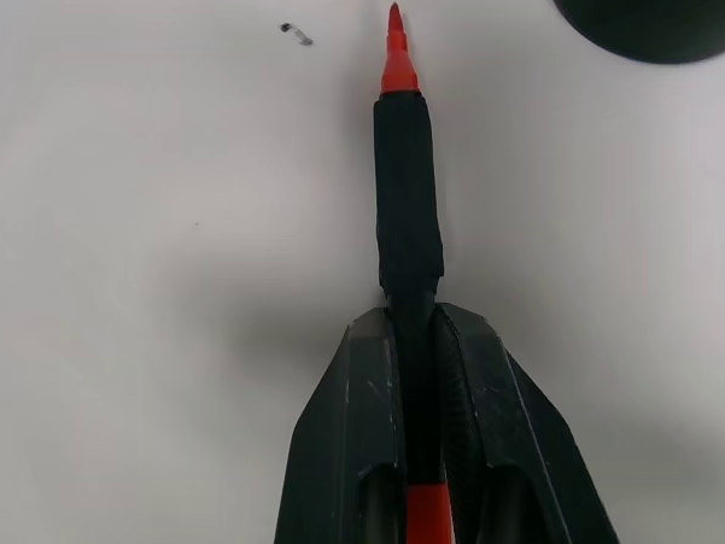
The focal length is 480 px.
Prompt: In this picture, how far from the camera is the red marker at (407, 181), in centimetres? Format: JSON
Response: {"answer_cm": 10.0}

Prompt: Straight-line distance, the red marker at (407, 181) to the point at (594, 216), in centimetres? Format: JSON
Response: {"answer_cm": 4.5}

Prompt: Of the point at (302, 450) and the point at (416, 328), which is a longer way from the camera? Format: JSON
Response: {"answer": "point at (416, 328)"}

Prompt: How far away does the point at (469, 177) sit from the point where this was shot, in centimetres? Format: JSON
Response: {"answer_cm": 10.9}

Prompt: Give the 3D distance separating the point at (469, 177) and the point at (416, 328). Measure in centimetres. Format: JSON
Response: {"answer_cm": 3.9}

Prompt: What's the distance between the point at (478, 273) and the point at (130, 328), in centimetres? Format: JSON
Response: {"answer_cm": 7.7}

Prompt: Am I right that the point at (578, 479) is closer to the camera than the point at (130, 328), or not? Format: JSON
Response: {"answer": true}

